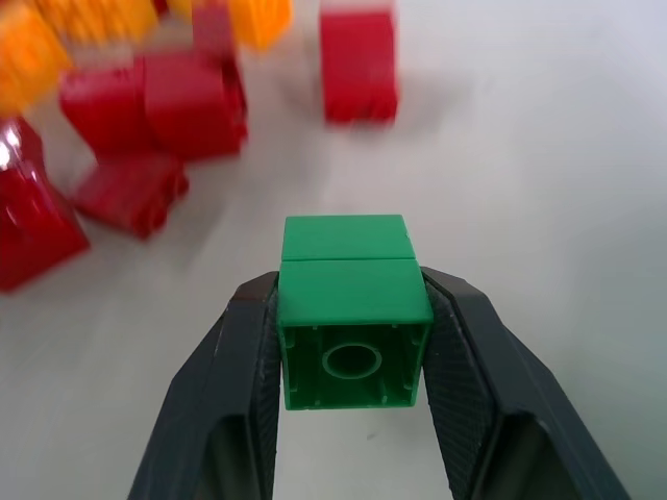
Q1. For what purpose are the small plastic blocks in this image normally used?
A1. Building toy structures

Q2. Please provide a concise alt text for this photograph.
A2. A dark gripper holds a toy building block above a pale surface, with more blocks blurred in the background.

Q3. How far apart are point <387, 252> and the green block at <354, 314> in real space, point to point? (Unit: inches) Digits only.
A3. 0.8

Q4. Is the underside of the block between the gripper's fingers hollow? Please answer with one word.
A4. Yes

